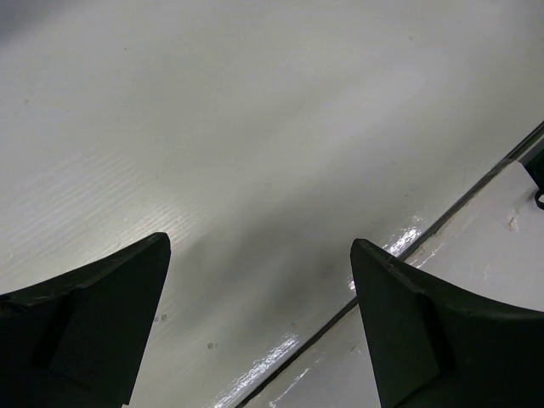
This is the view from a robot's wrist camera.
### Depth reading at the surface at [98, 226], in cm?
22.9

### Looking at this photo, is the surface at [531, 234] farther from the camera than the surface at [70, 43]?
Yes

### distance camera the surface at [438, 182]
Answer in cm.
28.1

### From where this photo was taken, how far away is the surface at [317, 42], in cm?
27.6

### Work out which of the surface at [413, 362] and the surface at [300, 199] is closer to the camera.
surface at [413, 362]

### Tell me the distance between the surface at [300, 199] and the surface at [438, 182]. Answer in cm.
12.2

